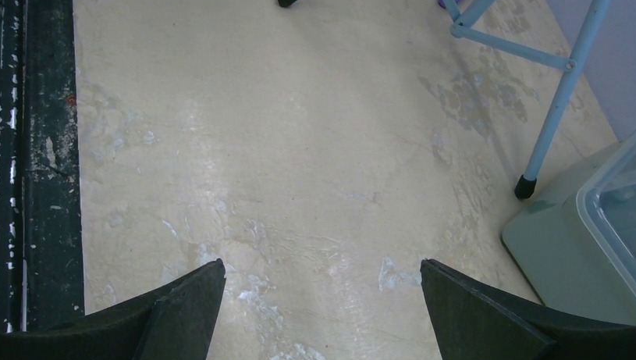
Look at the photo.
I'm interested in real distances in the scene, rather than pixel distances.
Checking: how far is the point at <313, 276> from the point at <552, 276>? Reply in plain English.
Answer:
A string stretched from the point at <313, 276> to the point at <552, 276> would measure 23.9 cm.
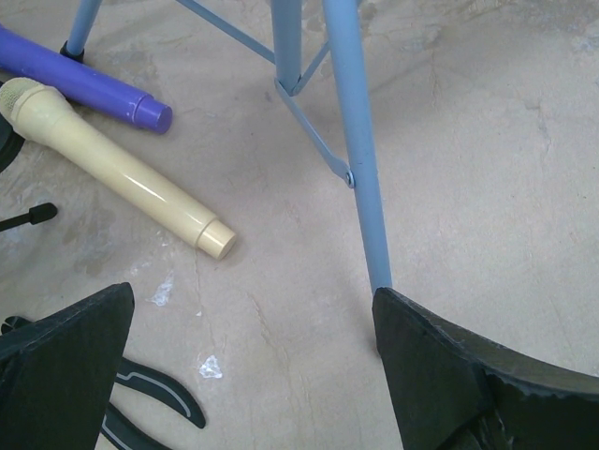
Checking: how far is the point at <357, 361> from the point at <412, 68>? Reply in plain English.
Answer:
A string stretched from the point at <357, 361> to the point at <412, 68> would measure 25.7 cm.
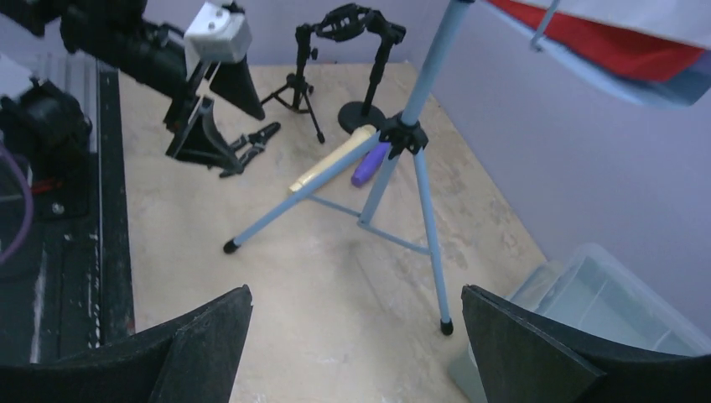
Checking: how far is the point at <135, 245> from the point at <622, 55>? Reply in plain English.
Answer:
A string stretched from the point at <135, 245> to the point at <622, 55> would measure 60.6 cm.
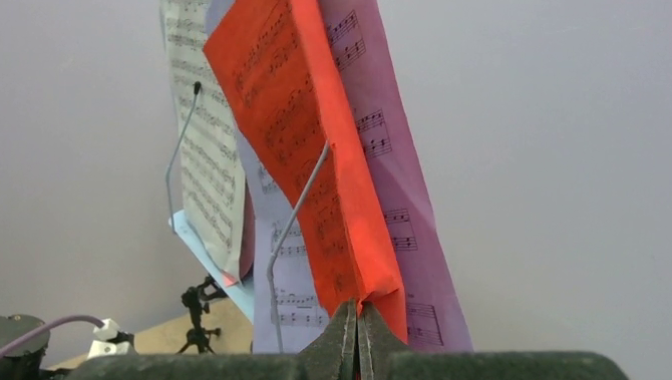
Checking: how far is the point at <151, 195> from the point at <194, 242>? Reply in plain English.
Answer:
A string stretched from the point at <151, 195> to the point at <194, 242> would measure 45.6 cm.
